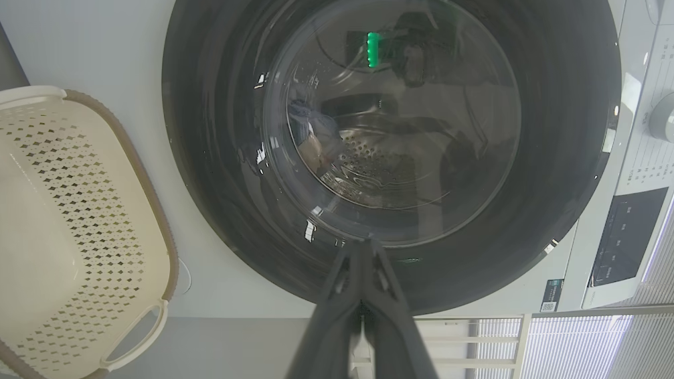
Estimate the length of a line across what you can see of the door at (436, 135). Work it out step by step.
Real span ~ 47.1 cm
Edge pixels: (168, 135), (604, 135)
Span in the image = 604 - 168 = 436 px
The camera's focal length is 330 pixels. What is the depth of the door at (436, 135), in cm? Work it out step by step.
Distance = focal length * real span / span in the image = 330 * 47.1 / 436 = 35.6 cm
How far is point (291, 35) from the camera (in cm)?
34.1
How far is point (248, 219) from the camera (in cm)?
41.5
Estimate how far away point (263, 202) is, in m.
0.416
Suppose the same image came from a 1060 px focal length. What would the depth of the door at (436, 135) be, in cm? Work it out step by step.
Distance = focal length * real span / span in the image = 1060 * 47.1 / 436 = 114.5 cm
